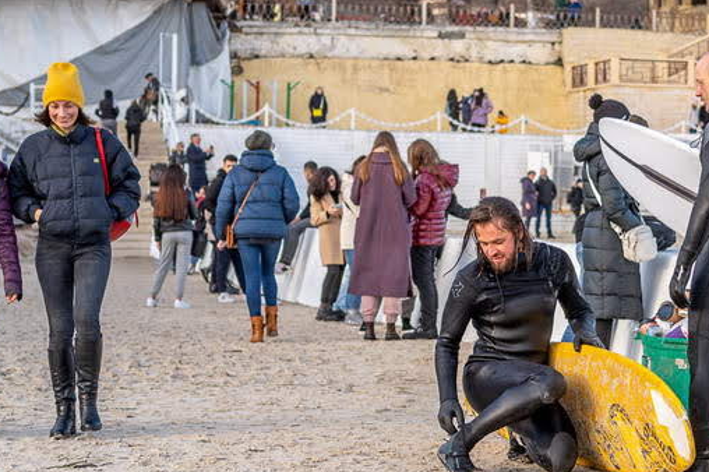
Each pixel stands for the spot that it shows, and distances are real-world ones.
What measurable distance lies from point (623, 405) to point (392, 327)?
232 inches

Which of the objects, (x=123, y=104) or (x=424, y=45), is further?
(x=424, y=45)

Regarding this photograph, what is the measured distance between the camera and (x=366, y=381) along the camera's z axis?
9.04m

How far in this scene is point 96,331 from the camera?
6904mm

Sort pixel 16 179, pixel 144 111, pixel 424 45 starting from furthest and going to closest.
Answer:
pixel 424 45 > pixel 144 111 > pixel 16 179

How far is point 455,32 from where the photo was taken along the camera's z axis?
42.5m

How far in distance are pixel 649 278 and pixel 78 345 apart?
139 inches

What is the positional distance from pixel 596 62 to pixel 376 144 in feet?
101

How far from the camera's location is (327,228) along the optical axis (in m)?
13.2

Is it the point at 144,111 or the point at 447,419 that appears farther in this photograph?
the point at 144,111

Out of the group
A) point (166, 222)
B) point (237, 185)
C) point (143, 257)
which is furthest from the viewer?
point (143, 257)

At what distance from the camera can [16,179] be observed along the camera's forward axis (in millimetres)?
6899

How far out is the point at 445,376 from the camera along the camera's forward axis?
581cm

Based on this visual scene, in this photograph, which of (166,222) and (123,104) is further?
(123,104)

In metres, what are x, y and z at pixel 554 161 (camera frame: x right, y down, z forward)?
(4.91, -1.83, 32.83)

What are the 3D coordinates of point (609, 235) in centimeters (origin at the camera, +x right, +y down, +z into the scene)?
(150, 0, 788)

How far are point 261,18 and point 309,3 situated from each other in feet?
6.03

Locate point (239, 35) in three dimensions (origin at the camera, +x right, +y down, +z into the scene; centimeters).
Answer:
(-352, -612, 4099)

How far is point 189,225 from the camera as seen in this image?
14009mm

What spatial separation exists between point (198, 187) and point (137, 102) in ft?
27.5

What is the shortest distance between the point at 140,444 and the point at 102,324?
20.7 feet

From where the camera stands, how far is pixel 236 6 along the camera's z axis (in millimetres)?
41553

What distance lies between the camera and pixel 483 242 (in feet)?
18.5
